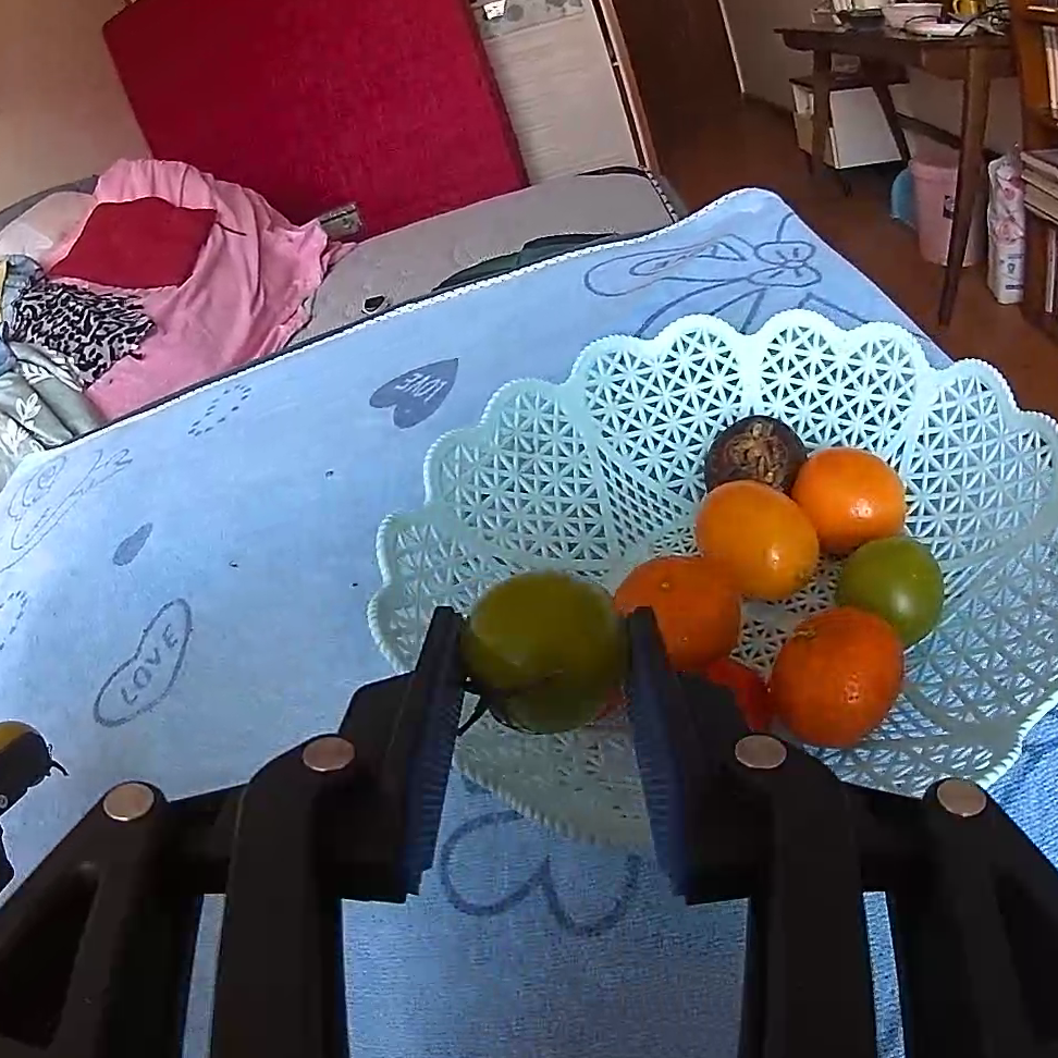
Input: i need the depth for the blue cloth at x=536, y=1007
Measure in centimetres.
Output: Approximately 13.2 centimetres
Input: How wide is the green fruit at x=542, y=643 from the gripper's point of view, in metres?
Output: Approximately 0.028 metres
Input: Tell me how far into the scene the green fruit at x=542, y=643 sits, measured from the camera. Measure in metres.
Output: Approximately 0.109 metres
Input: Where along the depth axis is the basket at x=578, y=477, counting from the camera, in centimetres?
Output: Approximately 26.3 centimetres
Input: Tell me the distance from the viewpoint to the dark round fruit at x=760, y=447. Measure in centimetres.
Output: Approximately 23.2 centimetres
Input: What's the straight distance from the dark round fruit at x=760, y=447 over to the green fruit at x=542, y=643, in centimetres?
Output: Approximately 15.1 centimetres
